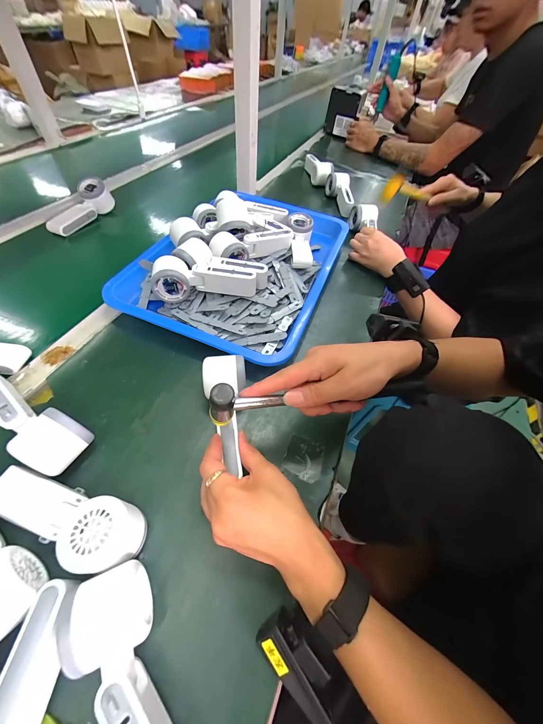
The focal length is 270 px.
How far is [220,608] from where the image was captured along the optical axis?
9.57 inches

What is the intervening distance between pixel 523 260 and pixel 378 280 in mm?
228

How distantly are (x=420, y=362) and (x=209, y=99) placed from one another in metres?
2.156

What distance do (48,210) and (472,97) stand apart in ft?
4.672

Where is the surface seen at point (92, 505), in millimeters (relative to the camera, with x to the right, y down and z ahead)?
(-164, 132, 239)

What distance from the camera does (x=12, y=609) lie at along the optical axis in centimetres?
20.7

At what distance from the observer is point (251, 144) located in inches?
25.90

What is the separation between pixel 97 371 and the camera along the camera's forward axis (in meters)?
0.382

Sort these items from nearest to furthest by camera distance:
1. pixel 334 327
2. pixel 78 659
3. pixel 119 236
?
pixel 78 659
pixel 334 327
pixel 119 236

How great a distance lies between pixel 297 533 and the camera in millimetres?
230

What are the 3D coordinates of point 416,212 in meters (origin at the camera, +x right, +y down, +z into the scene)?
(0.621, -0.641, 1.166)

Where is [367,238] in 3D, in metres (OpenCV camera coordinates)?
(0.199, -0.257, 0.563)

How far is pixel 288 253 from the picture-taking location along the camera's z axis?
551 mm

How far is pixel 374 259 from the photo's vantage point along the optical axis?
1.827ft

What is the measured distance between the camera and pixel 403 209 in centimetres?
76.7

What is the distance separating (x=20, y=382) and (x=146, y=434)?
18.9 centimetres

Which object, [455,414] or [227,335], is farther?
[227,335]

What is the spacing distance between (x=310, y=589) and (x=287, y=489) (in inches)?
3.11

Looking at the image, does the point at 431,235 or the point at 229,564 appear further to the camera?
the point at 431,235

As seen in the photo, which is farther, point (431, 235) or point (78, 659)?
point (431, 235)

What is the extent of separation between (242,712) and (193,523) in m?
0.145

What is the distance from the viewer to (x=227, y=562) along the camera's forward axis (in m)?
0.268

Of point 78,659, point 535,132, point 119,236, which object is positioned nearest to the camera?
point 78,659
